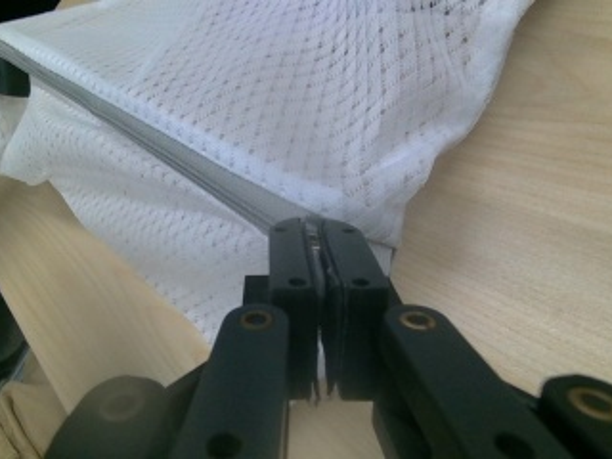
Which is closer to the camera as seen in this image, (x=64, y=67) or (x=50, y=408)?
(x=64, y=67)

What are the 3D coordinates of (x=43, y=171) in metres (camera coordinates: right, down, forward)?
(-0.144, -0.032, 0.217)

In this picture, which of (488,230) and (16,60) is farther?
(16,60)

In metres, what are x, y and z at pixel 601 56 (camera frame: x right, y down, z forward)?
(0.105, -0.062, 0.156)

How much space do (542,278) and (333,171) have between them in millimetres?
77

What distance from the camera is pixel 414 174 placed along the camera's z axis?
0.15 m

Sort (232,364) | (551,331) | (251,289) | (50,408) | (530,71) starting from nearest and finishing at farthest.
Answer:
(232,364)
(251,289)
(551,331)
(530,71)
(50,408)

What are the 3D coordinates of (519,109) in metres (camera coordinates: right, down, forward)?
(0.082, -0.046, 0.166)

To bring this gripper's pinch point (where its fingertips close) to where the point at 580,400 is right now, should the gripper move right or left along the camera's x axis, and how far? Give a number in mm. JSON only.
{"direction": "right", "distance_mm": 36}

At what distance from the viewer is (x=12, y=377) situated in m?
1.24

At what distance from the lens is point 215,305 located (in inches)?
6.98

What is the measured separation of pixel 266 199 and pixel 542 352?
99 mm

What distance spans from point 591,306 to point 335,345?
0.320 feet

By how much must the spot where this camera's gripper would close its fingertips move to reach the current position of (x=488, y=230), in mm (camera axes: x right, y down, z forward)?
(65, -6, 41)

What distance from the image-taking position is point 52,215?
0.965 feet

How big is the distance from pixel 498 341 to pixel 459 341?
8.8cm

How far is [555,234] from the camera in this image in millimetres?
144

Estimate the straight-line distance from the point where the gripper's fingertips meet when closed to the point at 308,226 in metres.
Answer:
0.007

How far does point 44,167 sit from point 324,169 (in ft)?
0.52

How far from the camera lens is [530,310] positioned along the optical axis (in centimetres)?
13.9

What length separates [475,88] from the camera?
16.3 cm

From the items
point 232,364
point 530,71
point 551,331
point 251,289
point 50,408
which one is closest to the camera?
point 232,364

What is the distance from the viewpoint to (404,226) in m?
0.17

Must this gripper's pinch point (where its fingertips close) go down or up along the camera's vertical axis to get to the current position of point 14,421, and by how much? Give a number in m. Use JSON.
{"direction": "down", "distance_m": 0.141}

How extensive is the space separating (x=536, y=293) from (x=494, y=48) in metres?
0.09

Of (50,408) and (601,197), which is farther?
(50,408)

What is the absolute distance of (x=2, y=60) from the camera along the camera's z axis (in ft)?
0.66
